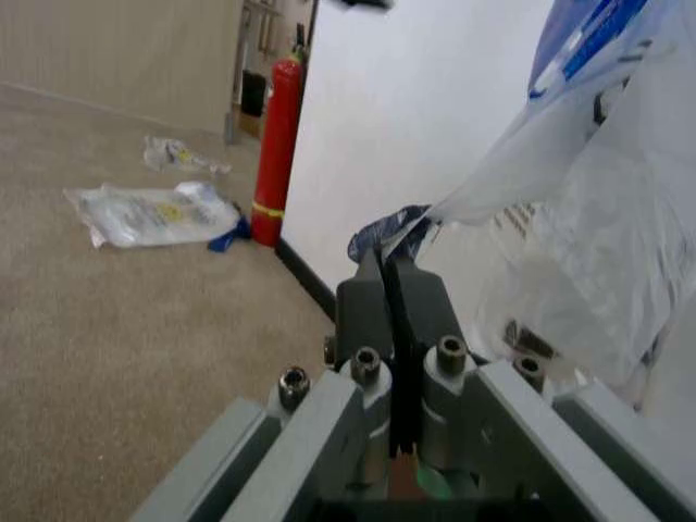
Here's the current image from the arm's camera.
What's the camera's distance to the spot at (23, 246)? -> Approximately 0.758 m.
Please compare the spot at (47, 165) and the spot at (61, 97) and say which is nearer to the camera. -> Going with the spot at (47, 165).
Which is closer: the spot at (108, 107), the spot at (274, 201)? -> It looks like the spot at (274, 201) is nearer.
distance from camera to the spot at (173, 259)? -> The depth is 0.901 m.
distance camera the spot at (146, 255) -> Its depth is about 0.878 m.
